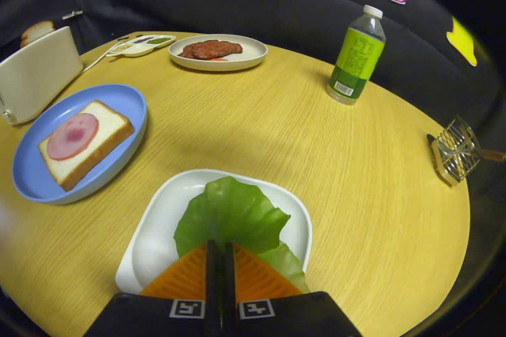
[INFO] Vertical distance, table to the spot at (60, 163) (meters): 0.021
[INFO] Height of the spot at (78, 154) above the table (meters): 0.021
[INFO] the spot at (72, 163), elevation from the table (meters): 0.021
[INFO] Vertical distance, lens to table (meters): 0.166
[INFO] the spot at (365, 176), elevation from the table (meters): 0.000
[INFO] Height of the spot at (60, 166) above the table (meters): 0.021
